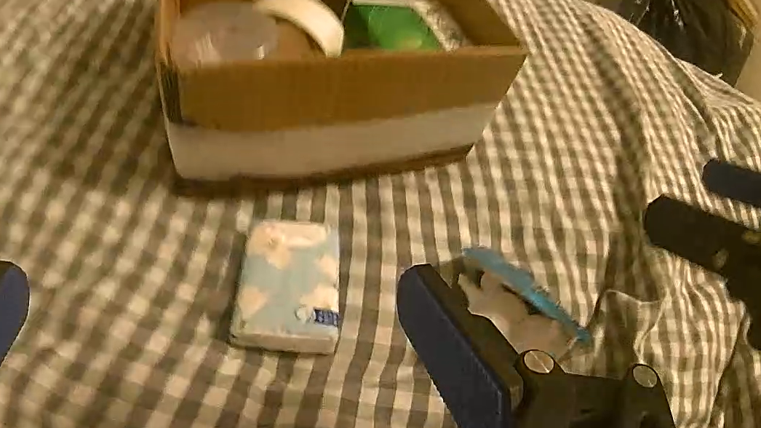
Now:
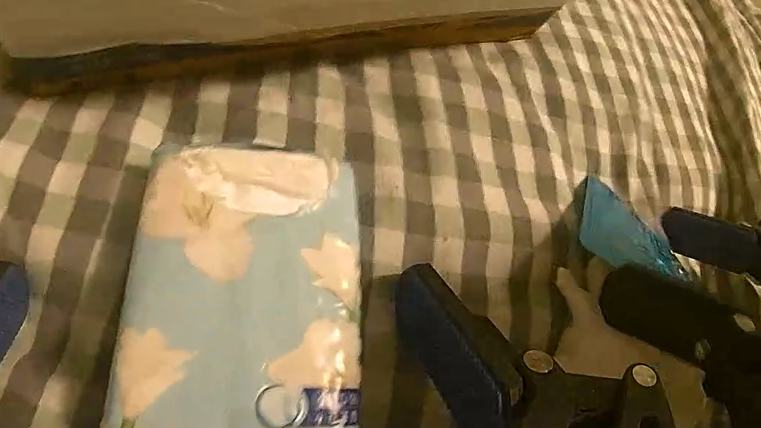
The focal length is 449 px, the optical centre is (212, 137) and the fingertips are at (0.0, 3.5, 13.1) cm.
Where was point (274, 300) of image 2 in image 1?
[301, 276]
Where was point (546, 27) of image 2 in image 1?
[473, 153]
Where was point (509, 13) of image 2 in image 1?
[437, 152]
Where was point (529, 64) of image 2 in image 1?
[454, 178]
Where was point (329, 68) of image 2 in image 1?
[332, 187]
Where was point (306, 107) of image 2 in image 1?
[320, 206]
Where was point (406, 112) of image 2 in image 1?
[372, 207]
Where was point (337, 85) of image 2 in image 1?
[336, 195]
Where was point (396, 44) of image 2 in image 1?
[371, 173]
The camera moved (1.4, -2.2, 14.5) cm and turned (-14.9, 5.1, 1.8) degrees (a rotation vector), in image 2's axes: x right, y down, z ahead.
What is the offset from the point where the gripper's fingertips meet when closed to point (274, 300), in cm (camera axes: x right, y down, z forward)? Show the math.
In image 1: (301, 276)
Lens distortion: small
With the camera's turn undone = (301, 276) rotated by (14.9, -5.1, -1.8) degrees = (259, 152)
Parallax in y = 152 - 300 = -148 px
Pixels from centre = 152 - 137 = 15 px
Depth = (focal length · move down - pixels from centre · move ahead) / parallax = (449 · (-2.2) - 15 · 14.5) / (-148) = (-987.8 - 217.5) / (-148) = -1205.3 / (-148) = 8.1 cm
Right of the camera = (x - centre x) · depth / focal length = (274 - 212) · 8.1 / 449 = 1.1 cm
Down from the camera = (y - centre y) · depth / focal length = (300 - 137) · 8.1 / 449 = 2.9 cm
From the fingertips = (right, down, depth) - fingertips = (1.1, 2.9, 8.1) - (0.0, 3.5, 13.1) = (1.1, -0.6, -5.0) cm
Between the fingers? maybe
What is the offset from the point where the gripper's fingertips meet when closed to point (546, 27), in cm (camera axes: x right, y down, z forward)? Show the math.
In image 1: (473, 153)
Lens distortion: too large to triangulate
Estimated depth ≈ 16.2 cm
Right of the camera ≈ 15.6 cm
Down from the camera ≈ -5.2 cm
From the fingertips = (right, down, depth) - fingertips = (15.6, -5.2, 16.2) - (0.0, 3.5, 13.1) = (15.6, -8.7, 3.1) cm
Between the fingers? no
